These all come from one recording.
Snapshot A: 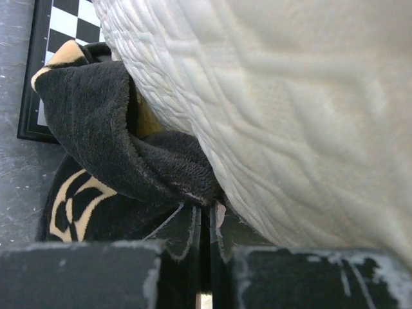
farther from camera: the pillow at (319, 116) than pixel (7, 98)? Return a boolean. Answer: false
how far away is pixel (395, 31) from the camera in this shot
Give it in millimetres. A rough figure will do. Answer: 40
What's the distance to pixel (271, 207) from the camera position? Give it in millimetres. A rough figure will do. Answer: 88
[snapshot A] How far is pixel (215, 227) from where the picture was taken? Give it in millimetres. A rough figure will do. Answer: 88
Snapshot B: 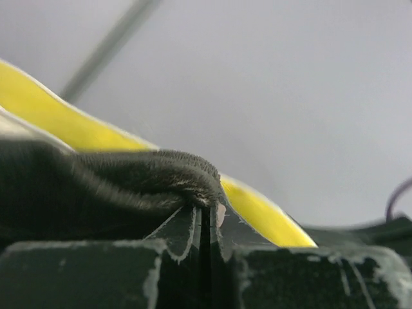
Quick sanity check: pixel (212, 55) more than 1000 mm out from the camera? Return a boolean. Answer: false
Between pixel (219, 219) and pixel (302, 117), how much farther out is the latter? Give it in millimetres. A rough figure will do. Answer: 544
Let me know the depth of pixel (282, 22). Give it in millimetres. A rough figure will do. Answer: 616
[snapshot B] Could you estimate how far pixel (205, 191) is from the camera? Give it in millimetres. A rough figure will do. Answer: 118
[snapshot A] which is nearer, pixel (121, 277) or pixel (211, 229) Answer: pixel (121, 277)
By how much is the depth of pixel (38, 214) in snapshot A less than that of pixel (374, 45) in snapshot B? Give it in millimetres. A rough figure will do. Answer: 197
